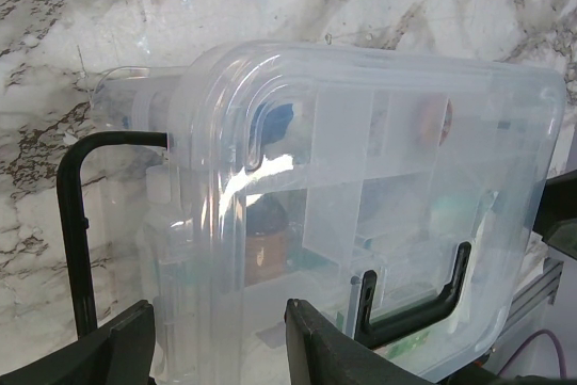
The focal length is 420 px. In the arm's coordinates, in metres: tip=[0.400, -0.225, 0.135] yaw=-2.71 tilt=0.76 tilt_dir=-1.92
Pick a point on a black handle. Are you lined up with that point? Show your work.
Black handle: at (412, 320)
Spot straight below the gripper: (219, 308)
Error right in the picture ≈ 0.095 m
Error up in the picture ≈ -0.027 m
Picture right, in the arm's axes = (cos(yaw), sin(yaw)) = (cos(-2.71), sin(-2.71)) = (-0.908, -0.418)
Picture up, in the arm's axes = (-sin(yaw), cos(yaw)) = (0.418, -0.908)
Move = error right × picture right + error up × picture up = 0.095 × (-0.908, -0.418) + (-0.027) × (0.418, -0.908) = (-0.098, -0.015) m
Target = tip + move = (0.400, -0.225) + (-0.098, -0.015) = (0.302, -0.240) m
Length of the move = √((-0.098)² + (-0.015)²) = 0.099 m
Lined up (within 0.02 m)? 0.099 ≥ 0.02, so no
